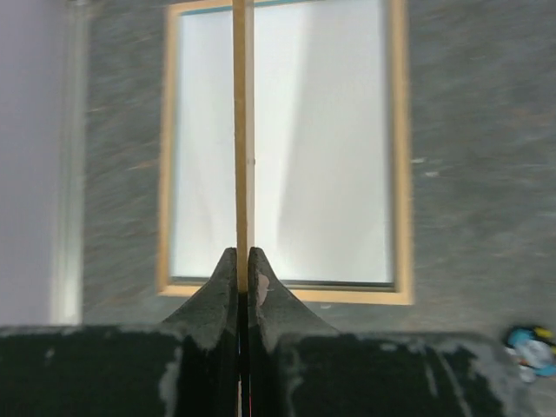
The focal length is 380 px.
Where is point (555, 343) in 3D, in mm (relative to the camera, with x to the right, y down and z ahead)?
(324, 159, 462)

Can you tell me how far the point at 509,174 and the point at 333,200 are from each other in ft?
0.723

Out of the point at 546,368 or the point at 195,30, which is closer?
the point at 546,368

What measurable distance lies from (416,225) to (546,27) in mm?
303

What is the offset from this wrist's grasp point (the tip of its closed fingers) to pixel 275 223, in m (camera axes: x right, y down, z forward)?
(0.009, 0.002, 0.373)

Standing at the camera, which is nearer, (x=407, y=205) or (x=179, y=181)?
(x=407, y=205)

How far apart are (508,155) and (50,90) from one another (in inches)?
27.62

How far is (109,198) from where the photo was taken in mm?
562

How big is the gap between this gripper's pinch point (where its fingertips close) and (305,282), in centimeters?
36.8

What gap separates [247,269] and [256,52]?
50.3 centimetres

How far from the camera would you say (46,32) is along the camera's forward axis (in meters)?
0.606

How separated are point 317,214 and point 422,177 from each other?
0.144 metres

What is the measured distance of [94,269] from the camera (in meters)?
0.553

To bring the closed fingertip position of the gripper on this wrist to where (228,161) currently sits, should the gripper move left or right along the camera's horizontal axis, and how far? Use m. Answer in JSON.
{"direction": "left", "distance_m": 0.060}

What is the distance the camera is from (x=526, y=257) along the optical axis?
48.0 cm

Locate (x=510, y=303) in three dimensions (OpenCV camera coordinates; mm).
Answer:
(282, 116, 477)

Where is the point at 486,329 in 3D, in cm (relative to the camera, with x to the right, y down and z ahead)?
(25.5, 14.9, 47.7)

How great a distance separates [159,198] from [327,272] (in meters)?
0.266

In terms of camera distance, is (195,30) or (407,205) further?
(195,30)

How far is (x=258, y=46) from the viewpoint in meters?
0.552

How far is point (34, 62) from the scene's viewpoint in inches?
22.76

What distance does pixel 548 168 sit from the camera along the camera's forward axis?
1.599 feet

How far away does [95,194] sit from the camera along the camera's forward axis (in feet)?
1.857

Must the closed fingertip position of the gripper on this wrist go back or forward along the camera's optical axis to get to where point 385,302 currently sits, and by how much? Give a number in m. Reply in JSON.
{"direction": "forward", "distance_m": 0.328}

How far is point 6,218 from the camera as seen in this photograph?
51.7 centimetres
